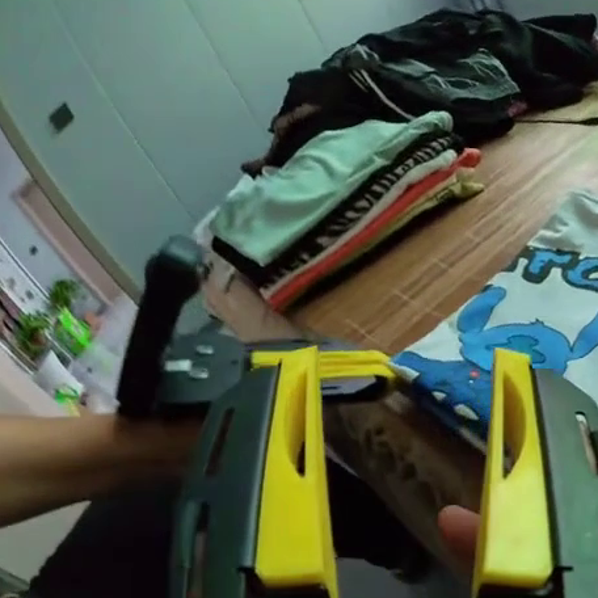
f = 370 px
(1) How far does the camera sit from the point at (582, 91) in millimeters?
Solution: 810mm
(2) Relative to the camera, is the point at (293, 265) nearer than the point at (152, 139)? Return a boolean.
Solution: True
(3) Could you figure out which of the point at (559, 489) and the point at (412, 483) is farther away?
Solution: The point at (412, 483)
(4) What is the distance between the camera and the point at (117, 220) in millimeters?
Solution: 1848mm
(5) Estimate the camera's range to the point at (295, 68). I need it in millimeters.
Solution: 1965mm
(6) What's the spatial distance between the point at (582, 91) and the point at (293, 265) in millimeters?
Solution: 1055mm
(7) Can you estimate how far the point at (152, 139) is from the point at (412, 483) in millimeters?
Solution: 2022mm
